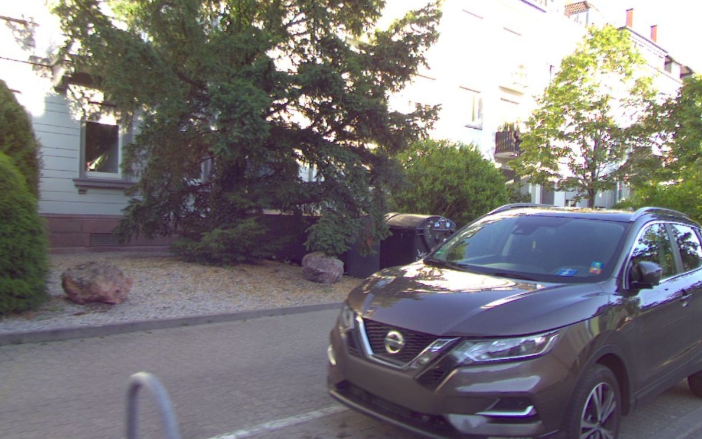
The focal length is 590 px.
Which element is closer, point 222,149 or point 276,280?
point 222,149

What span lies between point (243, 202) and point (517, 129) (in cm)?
1782

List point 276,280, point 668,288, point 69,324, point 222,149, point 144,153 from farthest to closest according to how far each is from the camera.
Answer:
point 276,280, point 144,153, point 222,149, point 69,324, point 668,288

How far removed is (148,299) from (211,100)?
290 centimetres

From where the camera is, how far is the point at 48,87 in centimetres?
1270

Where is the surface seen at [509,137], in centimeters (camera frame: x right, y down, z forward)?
(662, -331, 2549)

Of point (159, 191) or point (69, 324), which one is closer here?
point (69, 324)

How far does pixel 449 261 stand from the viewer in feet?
15.1

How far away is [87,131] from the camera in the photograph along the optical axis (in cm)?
1626

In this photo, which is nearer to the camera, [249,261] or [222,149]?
[222,149]

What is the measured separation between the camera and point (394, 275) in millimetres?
4262

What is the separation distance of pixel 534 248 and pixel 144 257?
28.2 feet

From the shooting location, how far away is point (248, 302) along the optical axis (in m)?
8.33

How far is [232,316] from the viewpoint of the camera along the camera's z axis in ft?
25.2

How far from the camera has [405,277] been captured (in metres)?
4.19

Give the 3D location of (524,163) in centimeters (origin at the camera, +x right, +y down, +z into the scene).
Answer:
(612, -191, 2155)

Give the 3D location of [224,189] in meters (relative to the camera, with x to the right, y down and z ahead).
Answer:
(-2.34, -0.52, 10.67)

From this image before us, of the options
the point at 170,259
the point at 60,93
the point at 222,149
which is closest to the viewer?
the point at 222,149

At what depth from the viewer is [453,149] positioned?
16.5 m

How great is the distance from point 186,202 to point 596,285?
1036cm

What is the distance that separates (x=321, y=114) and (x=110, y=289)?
4353 mm

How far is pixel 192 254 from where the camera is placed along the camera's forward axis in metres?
11.1

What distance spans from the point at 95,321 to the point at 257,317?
6.88 ft
